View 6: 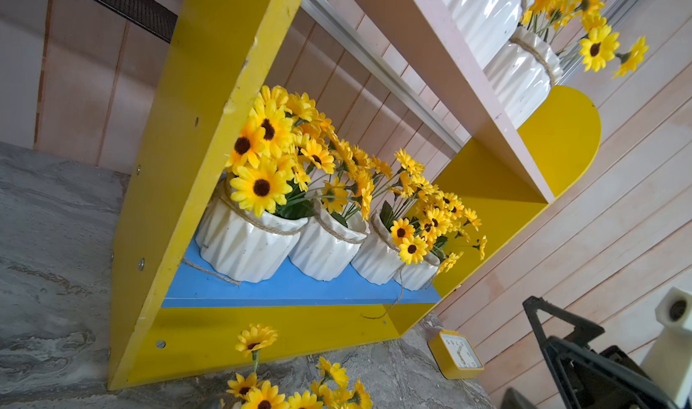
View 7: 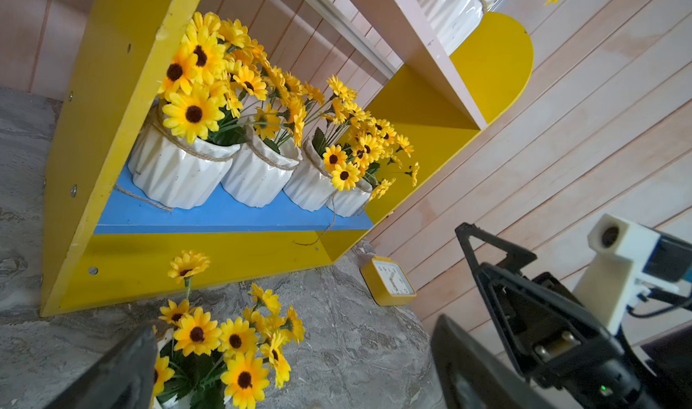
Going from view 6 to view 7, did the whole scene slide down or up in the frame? Up
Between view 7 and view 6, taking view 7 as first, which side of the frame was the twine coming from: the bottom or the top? The top
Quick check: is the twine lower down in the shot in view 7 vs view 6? No
